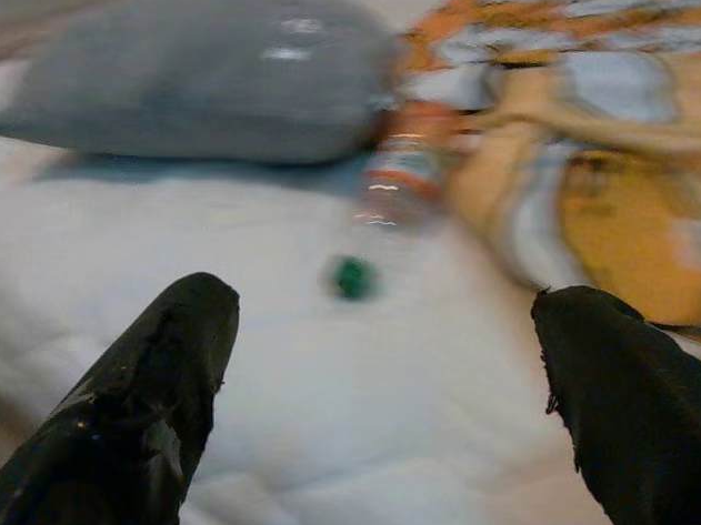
Does the photo show a bottle? (yes/no)

yes

Estimate the camera's range to the surface at (610, 271). Measure in centimetres. Answer in a sentence.

The z-distance from the camera to the surface at (610, 271) is 24.8 centimetres.

If you measured straight from the surface at (58, 365) to the surface at (670, 245) with a ruler, what would you get? Measure in centimetres. Answer in a sentence.

The distance of the surface at (58, 365) from the surface at (670, 245) is about 44.4 centimetres.

